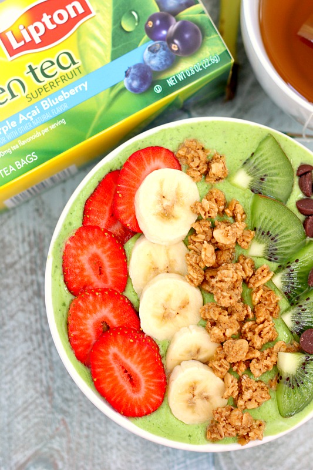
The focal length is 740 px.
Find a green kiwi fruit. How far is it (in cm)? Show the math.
Pixel: (266, 171)
Edges: (257, 146), (282, 202)
Apparent span = sqrt((282 - 257)^2 + (202 - 146)^2) = 61 px
True span ≈ 2.7 cm
Depth = focal length * true span / apparent span = 740 * 2.7 / 61 = 32.8 cm
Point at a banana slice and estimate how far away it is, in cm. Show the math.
Pixel: (165, 205)
Edges: (160, 244), (171, 168)
Apparent span = sqrt((171 - 160)^2 + (244 - 168)^2) = 77 px
True span ≈ 3.3 cm
Depth = focal length * true span / apparent span = 740 * 3.3 / 77 = 31.7 cm
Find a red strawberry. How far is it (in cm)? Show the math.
Pixel: (128, 371)
Edges: (110, 329), (147, 413)
Apparent span = sqrt((147 - 110)^2 + (413 - 329)^2) = 92 px
True span ≈ 3.9 cm
Depth = focal length * true span / apparent span = 740 * 3.9 / 92 = 31.4 cm
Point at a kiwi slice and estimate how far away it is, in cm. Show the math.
Pixel: (273, 230)
Edges: (263, 196), (283, 261)
Apparent span = sqrt((283 - 263)^2 + (261 - 196)^2) = 68 px
True span ≈ 2.9 cm
Depth = focal length * true span / apparent span = 740 * 2.9 / 68 = 31.6 cm
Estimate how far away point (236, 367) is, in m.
0.31
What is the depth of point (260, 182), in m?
0.32
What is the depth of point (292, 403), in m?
0.31
